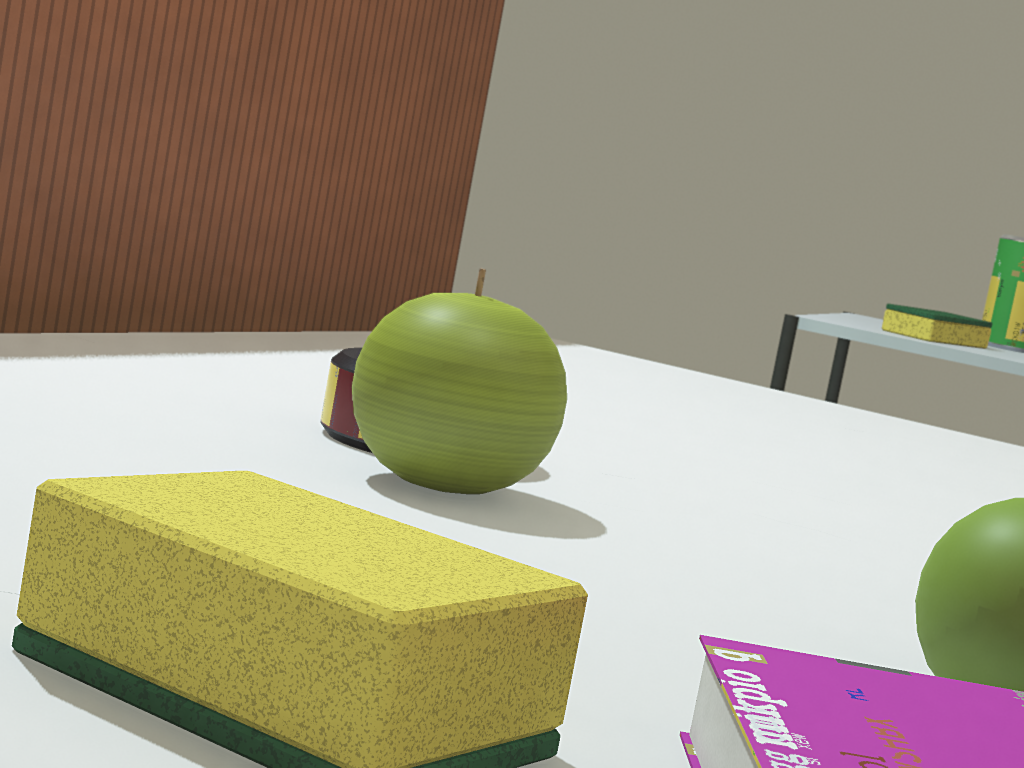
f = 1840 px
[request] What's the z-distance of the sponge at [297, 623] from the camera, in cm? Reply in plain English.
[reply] The camera is 35.8 centimetres from the sponge at [297, 623].
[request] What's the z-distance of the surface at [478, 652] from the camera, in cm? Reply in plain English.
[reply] The camera is 36.8 centimetres from the surface at [478, 652].
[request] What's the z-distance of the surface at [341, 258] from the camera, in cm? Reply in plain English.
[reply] The camera is 128.1 centimetres from the surface at [341, 258].
